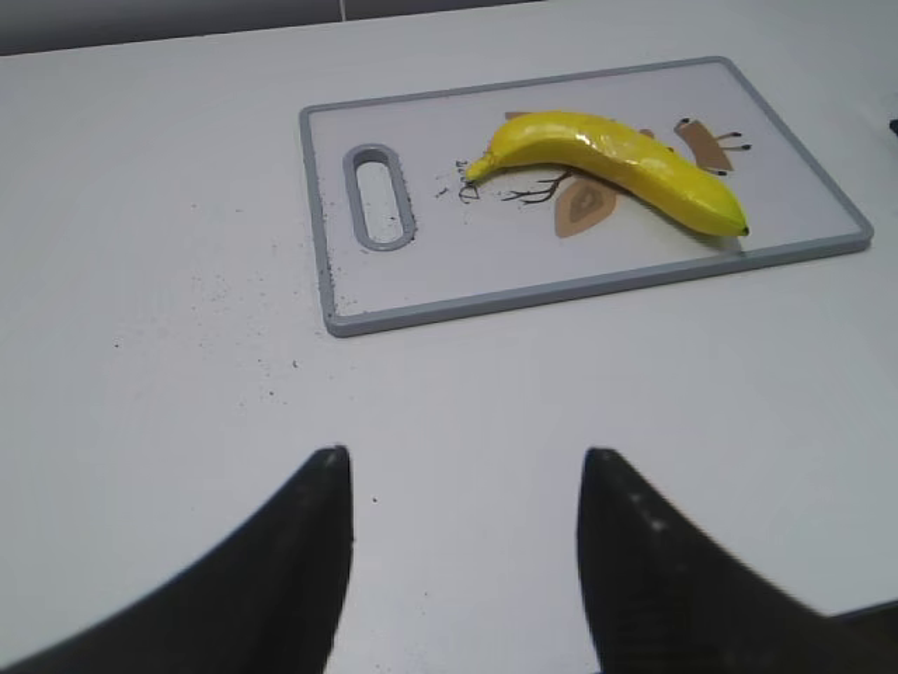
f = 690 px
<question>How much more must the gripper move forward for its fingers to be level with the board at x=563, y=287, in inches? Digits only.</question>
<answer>12.0</answer>
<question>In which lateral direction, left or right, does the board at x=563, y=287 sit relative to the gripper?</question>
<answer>right</answer>
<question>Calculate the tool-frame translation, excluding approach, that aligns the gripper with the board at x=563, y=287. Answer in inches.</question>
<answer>right 2.6, down 2.3</answer>
